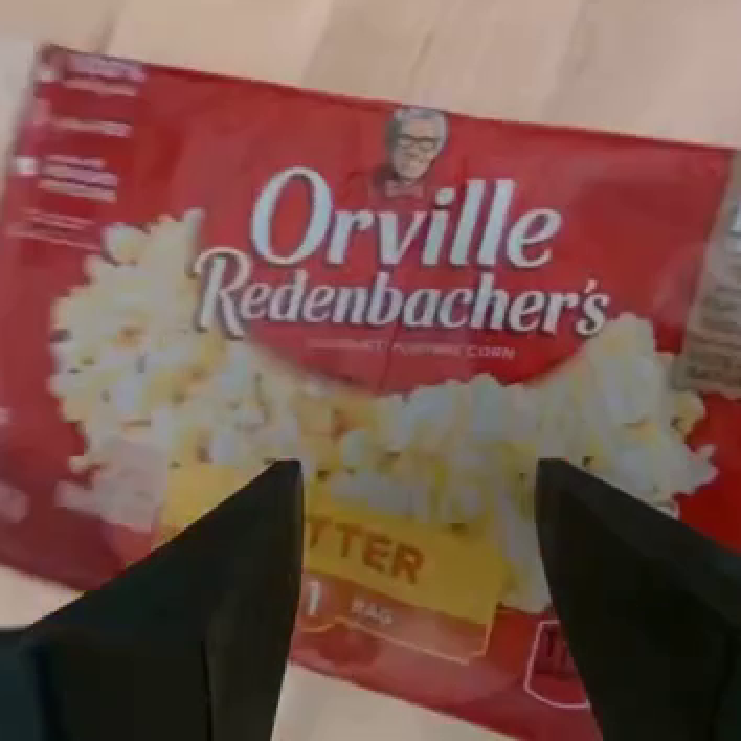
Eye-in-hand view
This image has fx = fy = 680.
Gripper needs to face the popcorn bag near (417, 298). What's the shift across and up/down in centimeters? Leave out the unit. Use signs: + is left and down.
+0.2, -2.8

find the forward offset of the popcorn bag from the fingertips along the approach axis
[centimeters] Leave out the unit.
1.1

